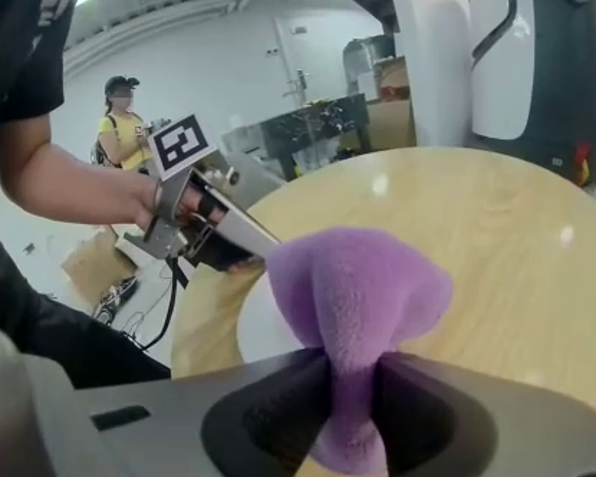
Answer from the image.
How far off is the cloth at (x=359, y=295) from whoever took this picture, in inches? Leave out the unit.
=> 3.6
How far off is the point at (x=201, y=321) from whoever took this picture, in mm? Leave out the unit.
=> 244
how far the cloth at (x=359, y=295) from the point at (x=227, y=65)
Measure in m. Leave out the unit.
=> 3.344
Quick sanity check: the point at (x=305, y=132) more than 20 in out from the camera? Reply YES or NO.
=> YES
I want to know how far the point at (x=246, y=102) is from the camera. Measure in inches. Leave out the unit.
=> 105.2
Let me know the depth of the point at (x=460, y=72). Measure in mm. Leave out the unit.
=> 771
